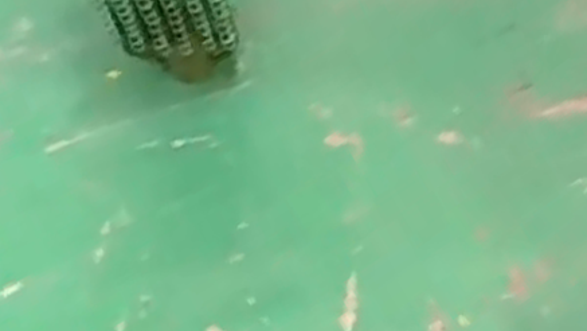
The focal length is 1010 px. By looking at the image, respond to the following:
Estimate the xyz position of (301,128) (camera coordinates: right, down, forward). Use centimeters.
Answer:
(1.4, -6.3, 173.5)

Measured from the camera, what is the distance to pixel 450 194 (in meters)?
1.639

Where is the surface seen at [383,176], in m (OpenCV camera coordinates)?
(0.150, 0.019, 1.690)

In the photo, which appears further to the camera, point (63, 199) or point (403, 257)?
point (63, 199)

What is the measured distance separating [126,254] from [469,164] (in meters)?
0.579

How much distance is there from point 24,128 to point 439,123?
0.804 meters

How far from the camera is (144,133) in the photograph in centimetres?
176.2

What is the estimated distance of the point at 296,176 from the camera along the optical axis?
1.688 m

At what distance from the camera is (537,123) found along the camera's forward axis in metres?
1.768

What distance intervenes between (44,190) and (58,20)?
0.392 meters

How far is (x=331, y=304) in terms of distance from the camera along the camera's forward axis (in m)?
1.597

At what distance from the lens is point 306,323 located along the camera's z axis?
1.600 m

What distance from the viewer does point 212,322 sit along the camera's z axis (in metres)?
1.610

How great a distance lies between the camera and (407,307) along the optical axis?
1585 mm

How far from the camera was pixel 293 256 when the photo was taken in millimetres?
1639

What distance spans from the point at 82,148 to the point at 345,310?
55.6 cm

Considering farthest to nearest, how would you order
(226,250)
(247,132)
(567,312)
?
(247,132), (226,250), (567,312)

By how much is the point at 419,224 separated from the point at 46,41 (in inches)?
33.75

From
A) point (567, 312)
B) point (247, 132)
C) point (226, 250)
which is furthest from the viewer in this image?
point (247, 132)

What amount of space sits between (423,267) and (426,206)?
0.101m

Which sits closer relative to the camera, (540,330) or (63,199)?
(540,330)

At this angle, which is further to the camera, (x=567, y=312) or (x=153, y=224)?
(x=153, y=224)

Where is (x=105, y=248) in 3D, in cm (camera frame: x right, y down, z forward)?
(-29.8, 13.1, 167.3)
